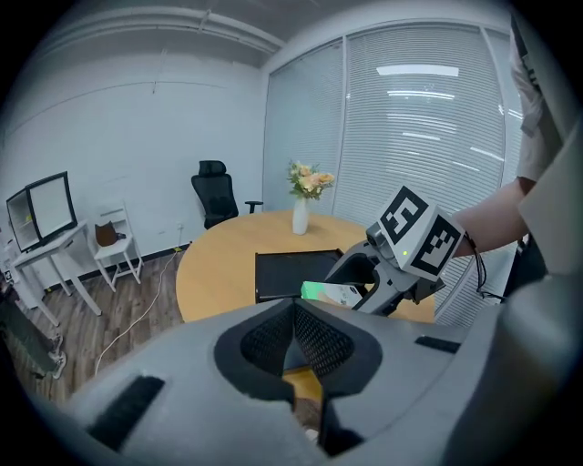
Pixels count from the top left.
the spot at pixel <169, 199> distance from the office chair near <210, 187>: 0.591 m
the spot at pixel <390, 152> or the office chair near <210, 187> nearer camera: the spot at pixel <390, 152>
the spot at pixel <169, 199> vs the spot at pixel <322, 256> nearer: the spot at pixel <322, 256>
